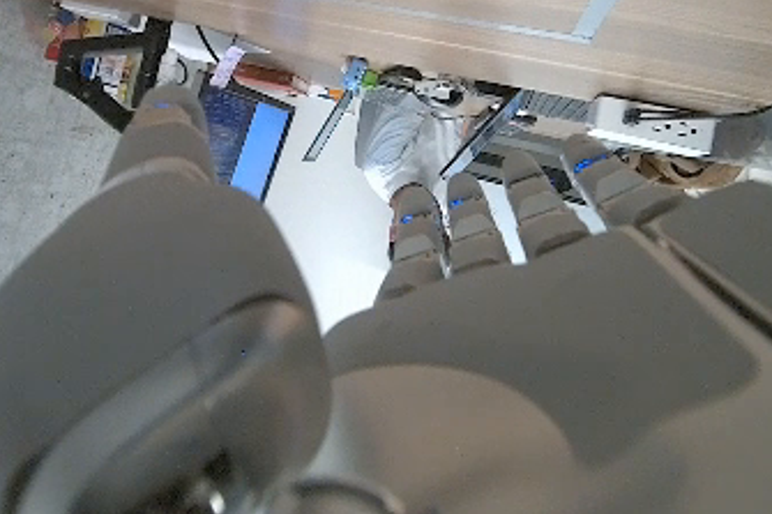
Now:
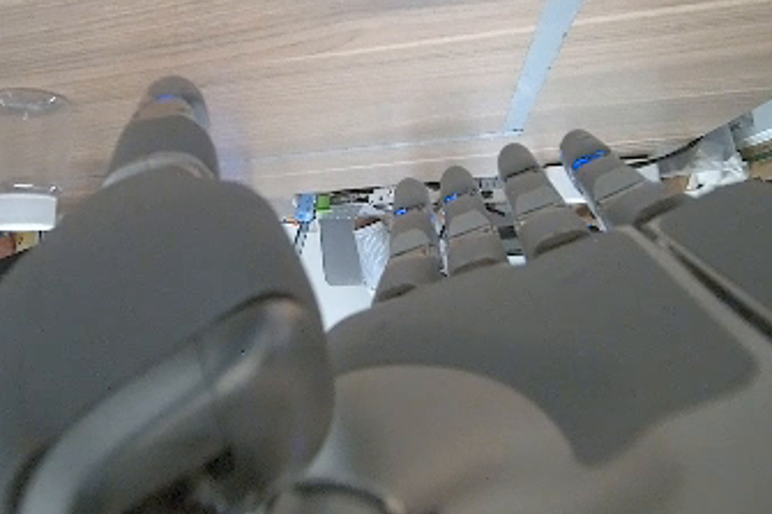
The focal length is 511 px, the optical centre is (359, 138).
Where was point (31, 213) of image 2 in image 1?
out of view
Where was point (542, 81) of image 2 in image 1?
out of view
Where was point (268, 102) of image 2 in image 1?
out of view
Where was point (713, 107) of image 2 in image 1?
out of view
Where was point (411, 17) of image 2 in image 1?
out of view
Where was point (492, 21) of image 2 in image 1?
out of view
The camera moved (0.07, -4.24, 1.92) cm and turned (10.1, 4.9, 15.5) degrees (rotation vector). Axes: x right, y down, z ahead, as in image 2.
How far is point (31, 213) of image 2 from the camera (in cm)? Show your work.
Match in image 1: out of view, so can't triangulate
Depth by eye ≈ 31.6 cm
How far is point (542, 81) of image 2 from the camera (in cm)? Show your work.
Match in image 1: out of view, so can't triangulate
Depth by eye ≈ 36.2 cm
